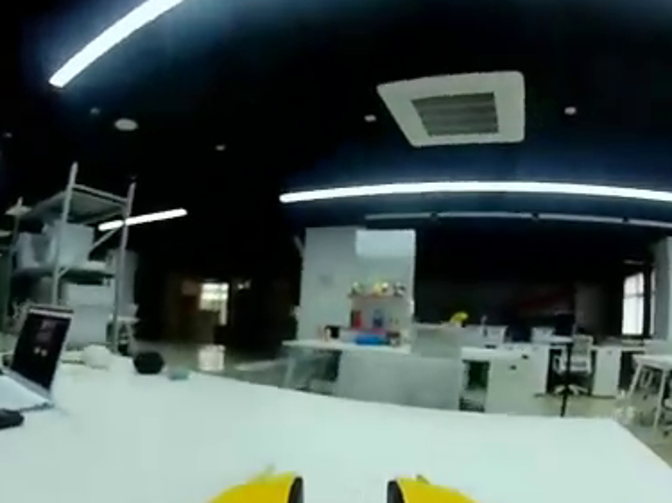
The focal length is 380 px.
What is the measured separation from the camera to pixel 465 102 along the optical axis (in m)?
2.342

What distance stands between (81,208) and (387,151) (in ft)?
9.171

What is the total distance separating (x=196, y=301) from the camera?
561.0 cm

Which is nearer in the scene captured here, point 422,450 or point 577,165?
point 422,450

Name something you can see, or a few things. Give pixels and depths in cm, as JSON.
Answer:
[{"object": "laptop", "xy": [34, 355], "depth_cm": 77.4}, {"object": "table", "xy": [515, 496], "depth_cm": 45.4}]

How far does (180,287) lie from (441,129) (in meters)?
4.621

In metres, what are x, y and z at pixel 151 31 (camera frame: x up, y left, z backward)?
(1.468, 1.176, -1.940)

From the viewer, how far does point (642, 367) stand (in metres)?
3.166

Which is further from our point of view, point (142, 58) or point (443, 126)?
point (443, 126)

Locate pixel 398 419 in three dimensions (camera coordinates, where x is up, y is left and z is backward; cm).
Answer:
(-45.2, -17.0, -94.1)

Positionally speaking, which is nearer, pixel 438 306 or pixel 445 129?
pixel 445 129

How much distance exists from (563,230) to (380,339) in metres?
3.418

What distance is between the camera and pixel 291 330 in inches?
219.41

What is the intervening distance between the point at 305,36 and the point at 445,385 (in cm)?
207.4

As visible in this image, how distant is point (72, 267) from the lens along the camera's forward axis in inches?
89.10

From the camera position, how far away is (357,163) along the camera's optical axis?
3.851m

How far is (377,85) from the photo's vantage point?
2.511 m

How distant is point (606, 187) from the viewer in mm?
3252
